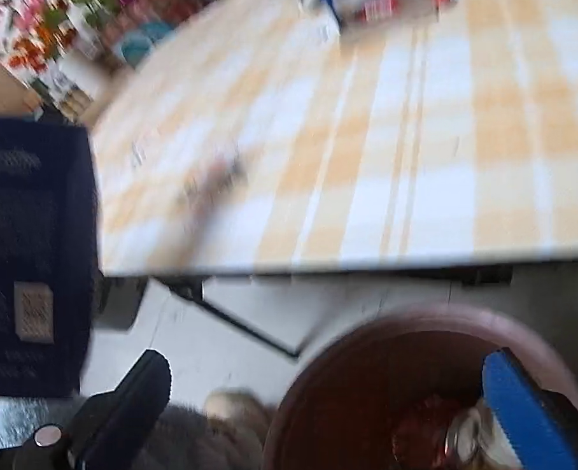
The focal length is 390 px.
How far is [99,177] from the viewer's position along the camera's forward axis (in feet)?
1.507

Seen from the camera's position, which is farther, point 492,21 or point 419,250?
point 492,21

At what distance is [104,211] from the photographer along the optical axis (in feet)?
1.237

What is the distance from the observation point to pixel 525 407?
75mm

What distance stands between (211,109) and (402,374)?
31.0 centimetres

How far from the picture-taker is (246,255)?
20.3cm

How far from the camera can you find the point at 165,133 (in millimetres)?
381

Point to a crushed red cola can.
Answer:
(433,439)

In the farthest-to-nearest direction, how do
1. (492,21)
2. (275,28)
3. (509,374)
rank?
(275,28)
(492,21)
(509,374)

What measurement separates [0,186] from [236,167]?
14.9cm

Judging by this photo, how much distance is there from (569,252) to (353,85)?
16.6 cm

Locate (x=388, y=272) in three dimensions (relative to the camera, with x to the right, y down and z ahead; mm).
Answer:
(40, 15, 154)

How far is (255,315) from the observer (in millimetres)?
874

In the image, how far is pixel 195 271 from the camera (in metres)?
0.223

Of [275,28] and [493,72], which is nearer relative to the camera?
[493,72]

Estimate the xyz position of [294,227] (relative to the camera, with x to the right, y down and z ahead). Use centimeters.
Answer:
(0.3, -0.4, 19.2)

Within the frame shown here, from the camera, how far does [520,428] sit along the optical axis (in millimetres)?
75

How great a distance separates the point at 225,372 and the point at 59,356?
2.306 ft
